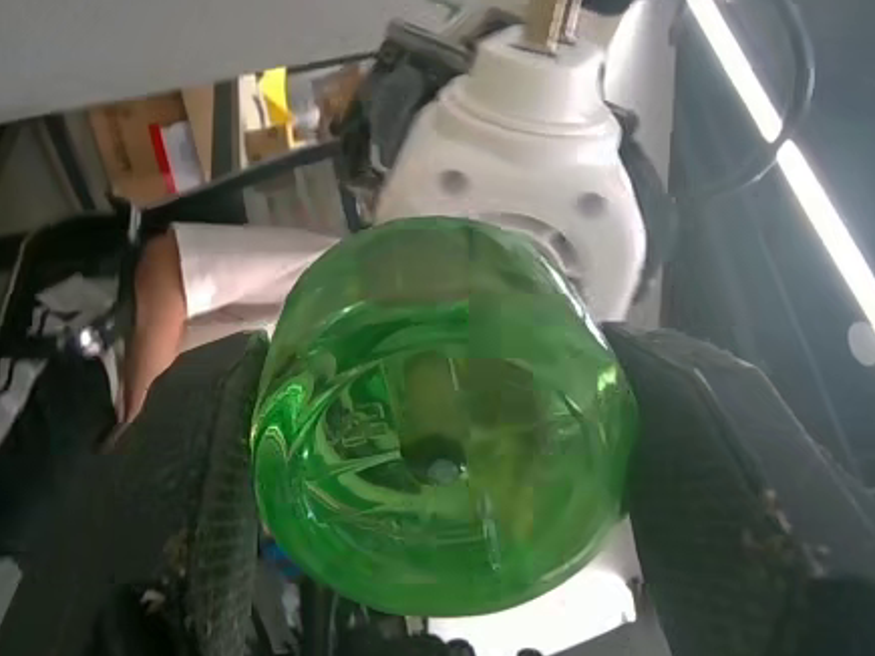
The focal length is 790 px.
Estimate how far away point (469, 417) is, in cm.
8.4
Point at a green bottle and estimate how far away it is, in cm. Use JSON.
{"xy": [445, 423], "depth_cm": 8.4}
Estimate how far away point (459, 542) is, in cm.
8.7
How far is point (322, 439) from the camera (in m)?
0.086
